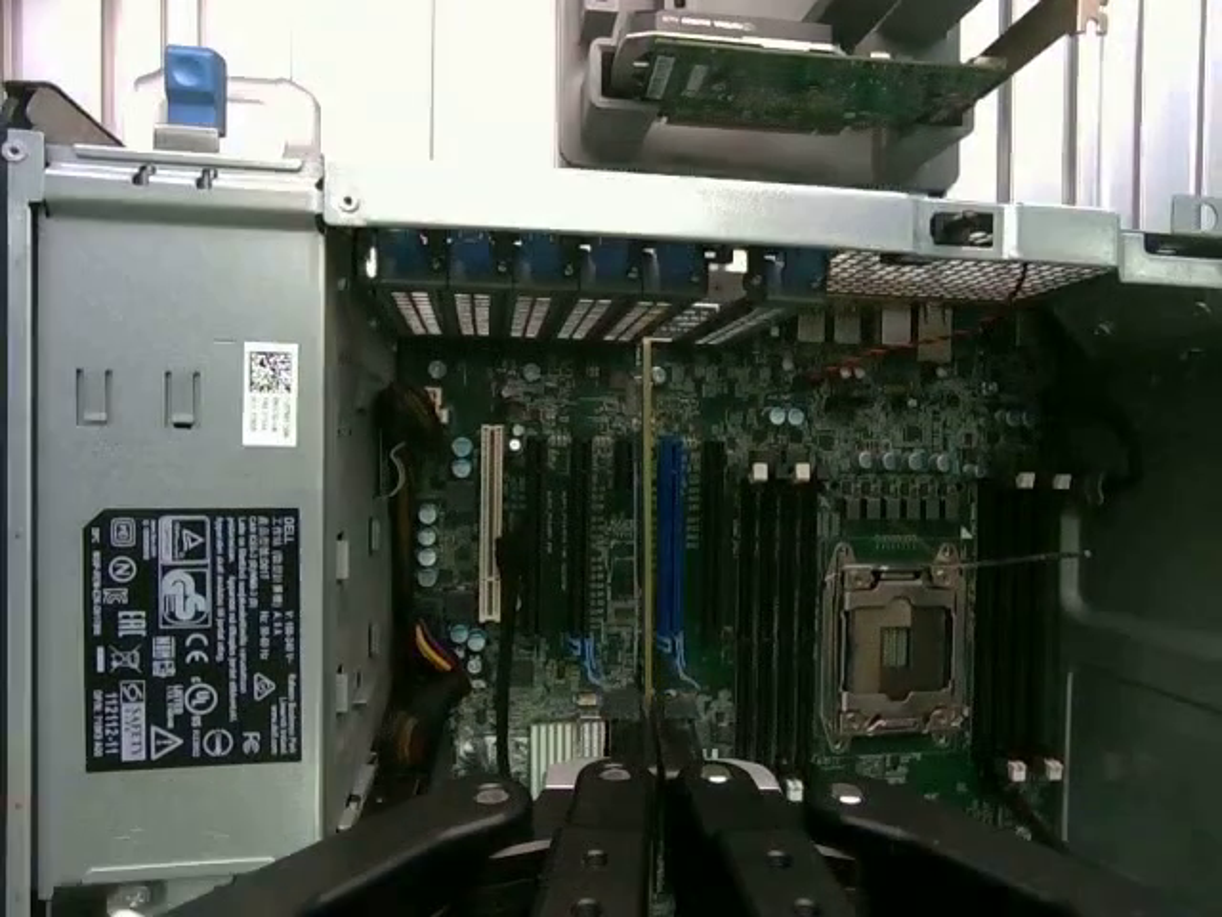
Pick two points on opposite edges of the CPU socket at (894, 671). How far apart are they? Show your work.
True size ~ 8.2 cm
Edges: (894, 566), (894, 734)
Apparent size = 734 - 566 = 168 px
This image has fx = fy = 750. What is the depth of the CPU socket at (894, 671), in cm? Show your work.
Distance = focal length * true size / apparent size = 750 * 8.2 / 168 = 36.6 cm
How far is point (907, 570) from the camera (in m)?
0.37
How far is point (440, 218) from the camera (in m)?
0.19
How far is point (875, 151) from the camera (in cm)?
38.1
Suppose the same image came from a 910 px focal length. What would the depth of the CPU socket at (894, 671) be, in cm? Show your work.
Distance = focal length * true size / apparent size = 910 * 8.2 / 168 = 44.4 cm
